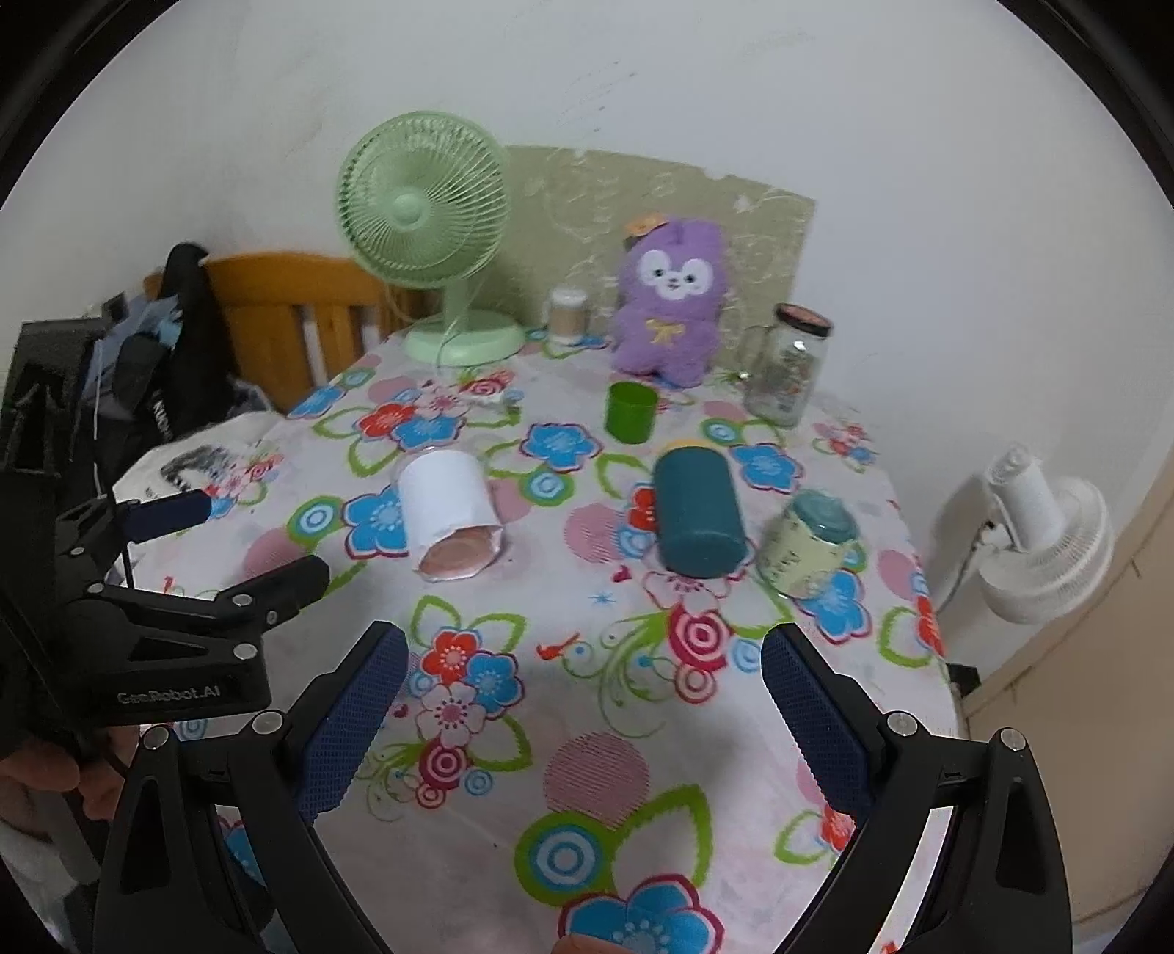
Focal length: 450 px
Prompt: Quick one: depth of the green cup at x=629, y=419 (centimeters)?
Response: I'd say 43.7 centimeters.

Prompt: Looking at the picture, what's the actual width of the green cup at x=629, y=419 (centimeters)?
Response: It's about 4.8 centimeters across.

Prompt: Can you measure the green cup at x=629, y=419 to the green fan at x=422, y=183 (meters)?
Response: Somewhere around 0.334 meters.

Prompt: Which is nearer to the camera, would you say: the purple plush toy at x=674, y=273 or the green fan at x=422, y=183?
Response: The green fan is nearer the lens.

